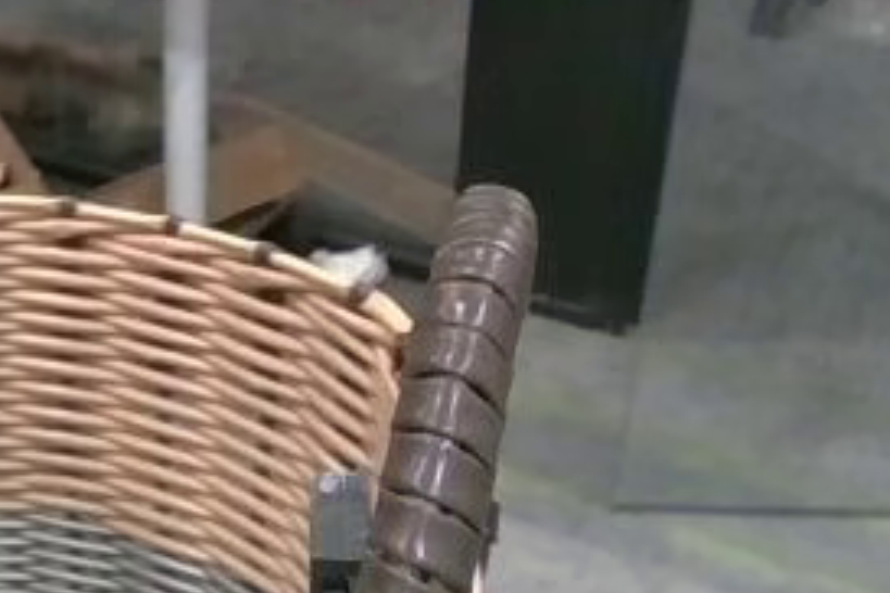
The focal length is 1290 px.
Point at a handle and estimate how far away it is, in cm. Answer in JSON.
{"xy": [431, 522], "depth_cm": 13.8}
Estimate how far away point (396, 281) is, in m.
2.038
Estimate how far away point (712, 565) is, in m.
1.498
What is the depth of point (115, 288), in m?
0.422
